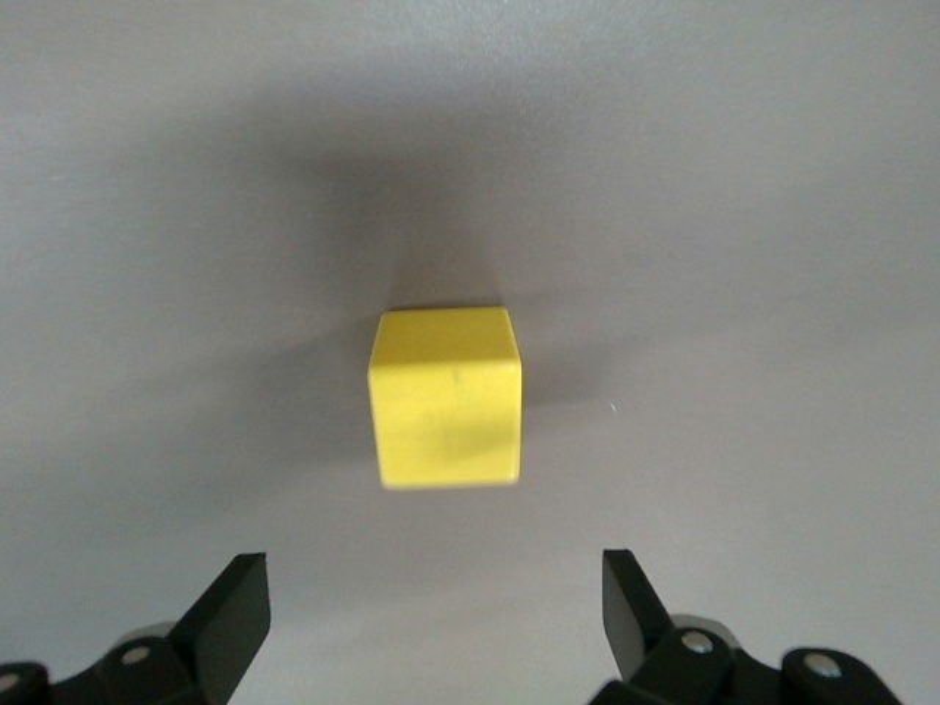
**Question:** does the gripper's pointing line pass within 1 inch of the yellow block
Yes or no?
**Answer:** no

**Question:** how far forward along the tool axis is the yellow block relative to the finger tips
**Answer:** It's 1.3 inches.

